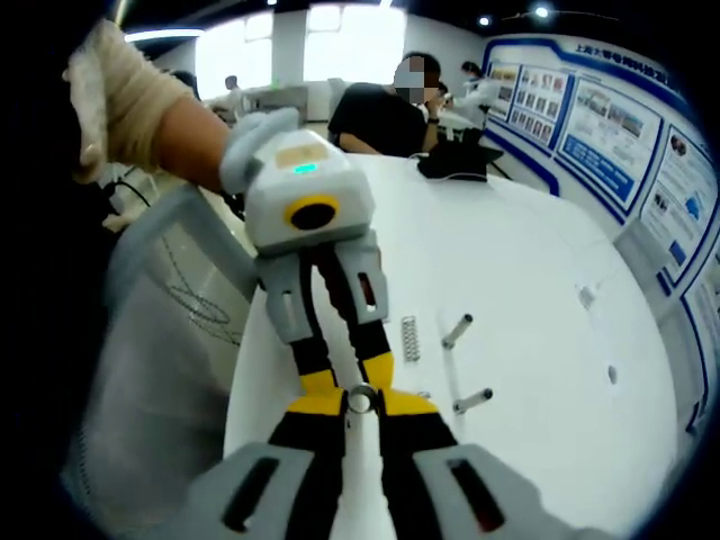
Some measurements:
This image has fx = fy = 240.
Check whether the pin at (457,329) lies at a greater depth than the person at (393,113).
no

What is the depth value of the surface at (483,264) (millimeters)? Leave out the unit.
359

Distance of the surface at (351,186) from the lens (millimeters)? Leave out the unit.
106

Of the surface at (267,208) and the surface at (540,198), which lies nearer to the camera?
surface at (267,208)

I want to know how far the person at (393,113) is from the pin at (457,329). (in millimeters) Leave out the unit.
1070

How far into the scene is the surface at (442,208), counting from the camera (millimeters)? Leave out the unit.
463

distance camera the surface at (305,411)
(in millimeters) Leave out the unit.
77

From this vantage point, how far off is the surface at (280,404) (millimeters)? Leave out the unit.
201

